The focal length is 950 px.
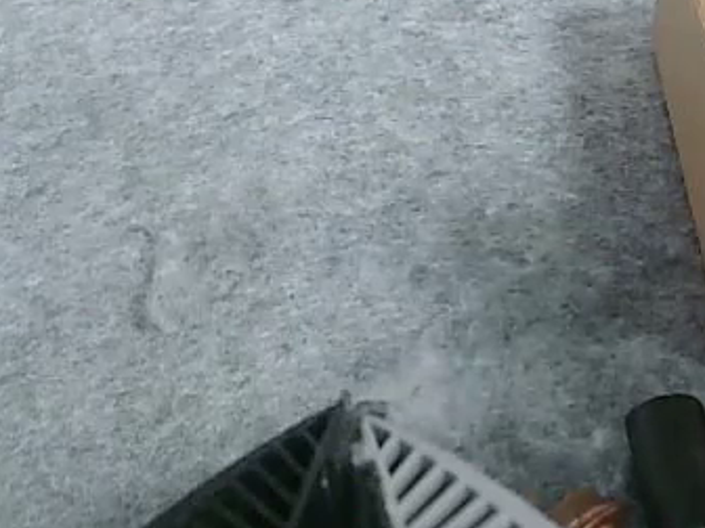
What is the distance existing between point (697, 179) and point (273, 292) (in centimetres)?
12.1

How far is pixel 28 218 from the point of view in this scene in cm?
31.1

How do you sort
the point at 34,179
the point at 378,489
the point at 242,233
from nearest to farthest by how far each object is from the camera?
the point at 378,489, the point at 242,233, the point at 34,179

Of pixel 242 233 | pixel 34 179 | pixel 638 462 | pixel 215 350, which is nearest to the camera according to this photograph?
pixel 638 462

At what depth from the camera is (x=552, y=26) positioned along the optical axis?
35.5cm

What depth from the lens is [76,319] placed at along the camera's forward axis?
27.3 cm

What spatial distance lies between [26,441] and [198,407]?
4.4 centimetres

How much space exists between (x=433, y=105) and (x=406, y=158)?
0.099 ft

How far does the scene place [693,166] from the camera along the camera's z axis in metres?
0.261

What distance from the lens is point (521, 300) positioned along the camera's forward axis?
25.4 cm

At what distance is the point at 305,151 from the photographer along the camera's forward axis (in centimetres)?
31.7

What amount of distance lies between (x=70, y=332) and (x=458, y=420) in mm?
115

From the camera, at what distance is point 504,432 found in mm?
223

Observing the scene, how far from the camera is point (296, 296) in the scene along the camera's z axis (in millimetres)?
267

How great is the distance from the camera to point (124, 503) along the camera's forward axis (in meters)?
0.224

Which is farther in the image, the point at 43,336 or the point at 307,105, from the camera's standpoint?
the point at 307,105

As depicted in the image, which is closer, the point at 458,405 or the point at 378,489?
the point at 378,489

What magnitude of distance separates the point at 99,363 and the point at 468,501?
17.2 centimetres

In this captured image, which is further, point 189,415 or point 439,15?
point 439,15

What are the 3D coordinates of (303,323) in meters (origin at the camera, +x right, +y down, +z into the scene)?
(-0.013, 0.016, 0.259)

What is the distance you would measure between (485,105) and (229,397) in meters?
0.141

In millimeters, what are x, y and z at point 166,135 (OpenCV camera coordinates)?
(-65, -45, 336)

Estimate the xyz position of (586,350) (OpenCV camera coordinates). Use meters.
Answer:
(0.060, 0.022, 0.239)
